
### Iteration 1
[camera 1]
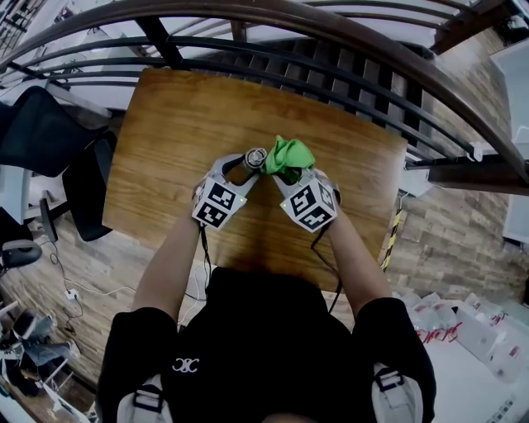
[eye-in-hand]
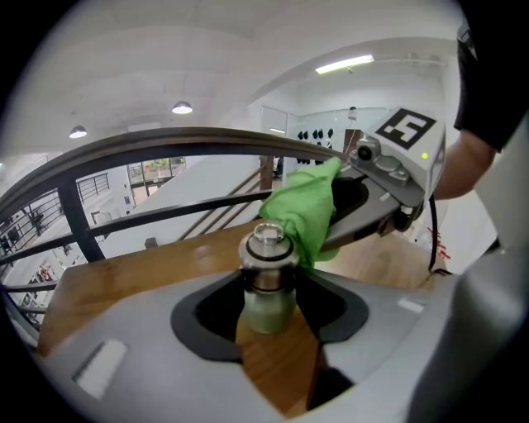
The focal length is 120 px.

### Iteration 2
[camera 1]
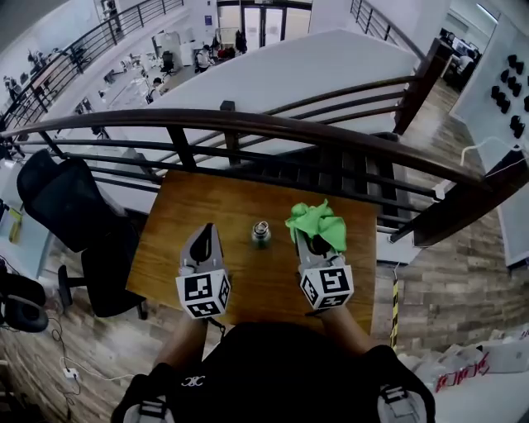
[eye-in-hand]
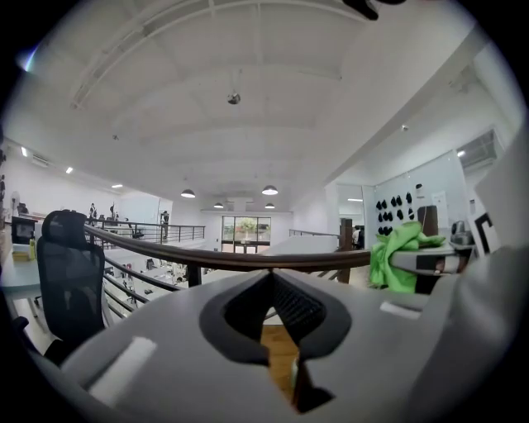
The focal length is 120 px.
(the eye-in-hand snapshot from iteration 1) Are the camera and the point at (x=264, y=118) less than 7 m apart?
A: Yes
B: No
A
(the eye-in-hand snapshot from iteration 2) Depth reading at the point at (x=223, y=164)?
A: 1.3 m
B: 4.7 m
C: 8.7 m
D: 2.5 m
B
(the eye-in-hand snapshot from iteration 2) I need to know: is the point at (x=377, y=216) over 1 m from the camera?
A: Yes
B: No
A
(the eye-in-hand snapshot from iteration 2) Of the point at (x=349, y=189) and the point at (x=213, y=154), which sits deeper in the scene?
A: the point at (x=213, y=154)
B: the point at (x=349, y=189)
A
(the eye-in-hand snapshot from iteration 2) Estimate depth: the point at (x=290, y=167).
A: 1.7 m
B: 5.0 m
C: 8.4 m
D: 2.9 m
B
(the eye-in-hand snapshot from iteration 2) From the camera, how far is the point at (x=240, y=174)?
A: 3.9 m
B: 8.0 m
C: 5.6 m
C
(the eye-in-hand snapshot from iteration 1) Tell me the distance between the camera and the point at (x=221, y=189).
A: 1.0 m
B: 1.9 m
B
